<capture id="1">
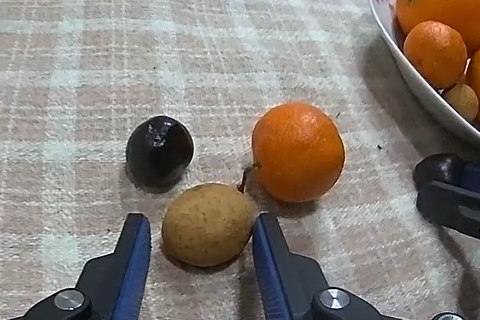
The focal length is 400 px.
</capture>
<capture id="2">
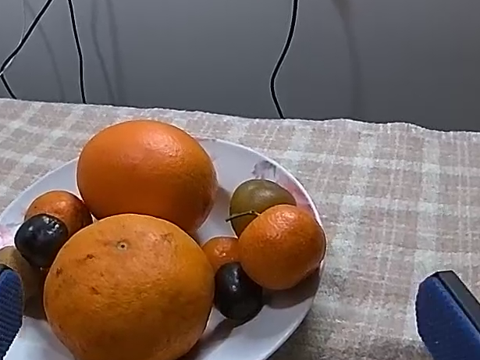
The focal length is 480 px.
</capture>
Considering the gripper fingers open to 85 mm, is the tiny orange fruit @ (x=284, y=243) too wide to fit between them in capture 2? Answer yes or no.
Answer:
no
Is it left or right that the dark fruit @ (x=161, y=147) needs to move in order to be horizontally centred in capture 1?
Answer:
right
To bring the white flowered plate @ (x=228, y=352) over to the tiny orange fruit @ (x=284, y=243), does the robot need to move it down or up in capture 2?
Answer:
up
